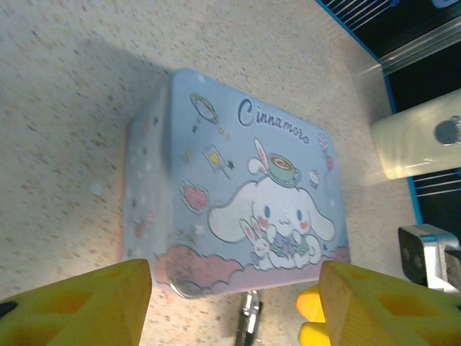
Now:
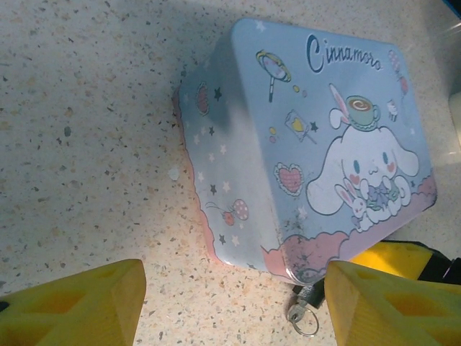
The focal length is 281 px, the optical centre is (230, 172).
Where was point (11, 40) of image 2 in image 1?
out of view
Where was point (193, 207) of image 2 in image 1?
[116, 221]
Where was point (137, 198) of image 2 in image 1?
[56, 212]
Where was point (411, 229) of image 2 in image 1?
hidden
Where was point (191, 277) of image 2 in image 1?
hidden
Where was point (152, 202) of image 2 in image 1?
[72, 215]
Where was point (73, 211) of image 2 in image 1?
out of view
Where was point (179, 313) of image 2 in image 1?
hidden
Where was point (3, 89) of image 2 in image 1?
out of view
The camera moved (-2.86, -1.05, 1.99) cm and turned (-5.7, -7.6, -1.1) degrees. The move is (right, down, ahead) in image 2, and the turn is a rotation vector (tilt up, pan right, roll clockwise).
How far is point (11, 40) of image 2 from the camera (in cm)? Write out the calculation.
Same point in image 1: out of view, so can't triangulate
Depth ≈ 14.1 cm
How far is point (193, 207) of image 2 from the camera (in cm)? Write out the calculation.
Same point in image 1: (116, 221)
Lens distortion: small
With the camera's turn undone = (116, 221) rotated by (5.7, 7.6, 1.1) degrees = (158, 189)
Disparity in x = 158 − 193 = -35 px
Pixels from centre = 158 − 230 = -72 px
Depth = (focal length × move right − pixels from centre × move ahead) ÷ disparity = (281 × (-2.86) − (-72) × 1.99) ÷ (-35) = (-803.66 − (-143.28)) ÷ (-35) = -660.38 ÷ (-35) = 18.9 cm
